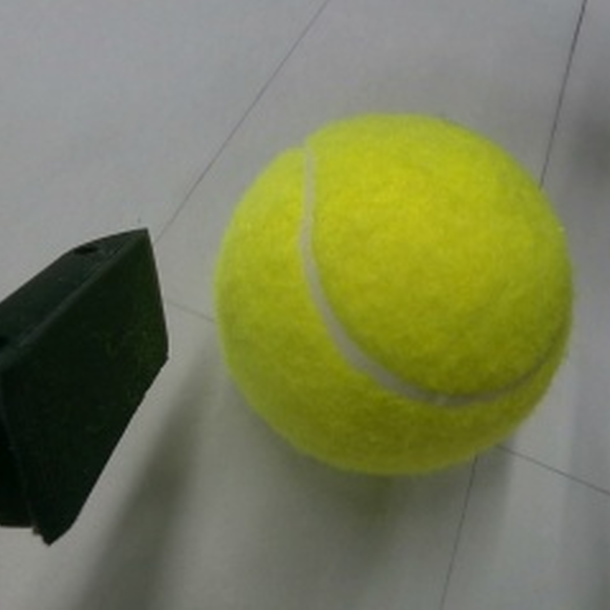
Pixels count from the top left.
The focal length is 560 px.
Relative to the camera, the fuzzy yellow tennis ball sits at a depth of 3.0 in.
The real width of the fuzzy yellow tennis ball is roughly 2.2 in.
